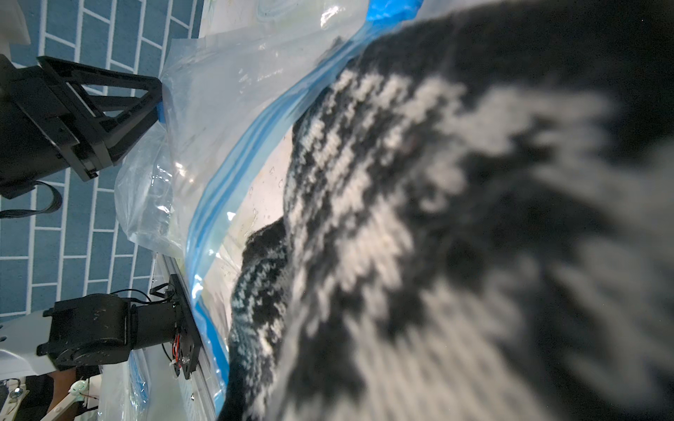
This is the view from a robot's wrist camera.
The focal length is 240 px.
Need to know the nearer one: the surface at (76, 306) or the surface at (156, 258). surface at (76, 306)
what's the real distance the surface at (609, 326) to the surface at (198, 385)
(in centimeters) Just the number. 47.0
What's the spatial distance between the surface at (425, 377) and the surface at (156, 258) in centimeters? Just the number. 73.5
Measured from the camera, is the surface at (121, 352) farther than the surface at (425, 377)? yes
